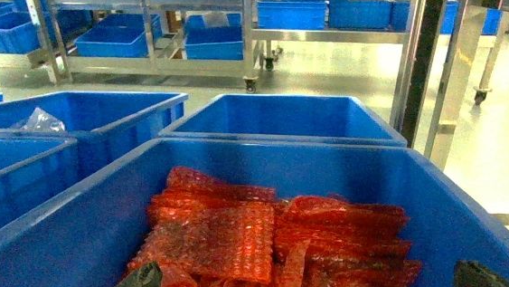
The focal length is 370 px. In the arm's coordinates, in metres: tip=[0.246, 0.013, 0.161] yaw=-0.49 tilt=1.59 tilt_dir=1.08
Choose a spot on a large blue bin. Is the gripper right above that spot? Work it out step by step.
Large blue bin: pixel (43, 268)
Going straight down, the gripper lands: below the image
Offset right in the image ≈ -0.174 m
Offset up in the image ≈ 0.124 m
Image right, in the arm's axes = (cos(yaw), sin(yaw)) = (cos(-0.49), sin(-0.49)) = (0.882, -0.471)
Image up, in the arm's axes = (-sin(yaw), cos(yaw)) = (0.471, 0.882)
Move = offset right * image right + offset up * image up = -0.174 * (0.882, -0.471) + 0.124 * (0.471, 0.882) = (-0.095, 0.191) m
Target = tip + move = (0.246, 0.013) + (-0.095, 0.191) = (0.151, 0.204) m
Distance to move = sqrt((-0.095)^2 + 0.191^2) = 0.213 m
Lined up (within 0.02 m)? 0.213 >= 0.02, so no
